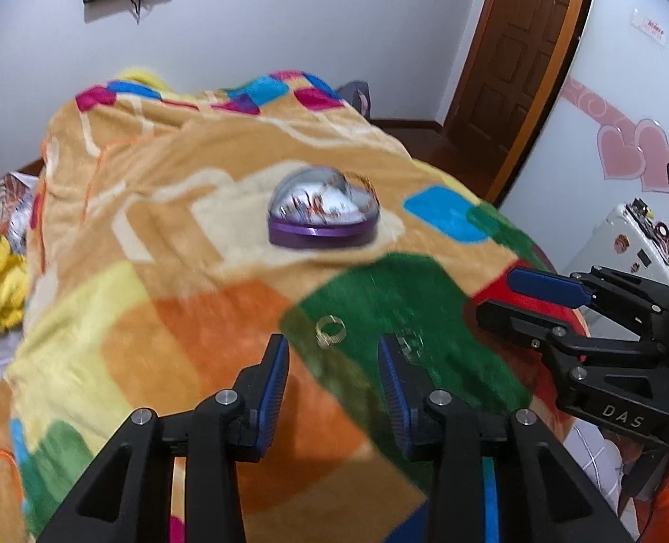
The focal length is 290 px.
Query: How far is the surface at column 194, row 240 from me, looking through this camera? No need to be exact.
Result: 24 centimeters
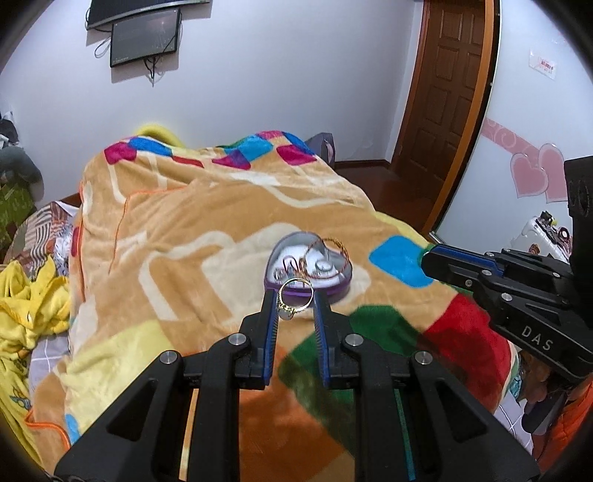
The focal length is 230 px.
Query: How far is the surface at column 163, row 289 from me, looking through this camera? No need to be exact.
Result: 23 centimeters
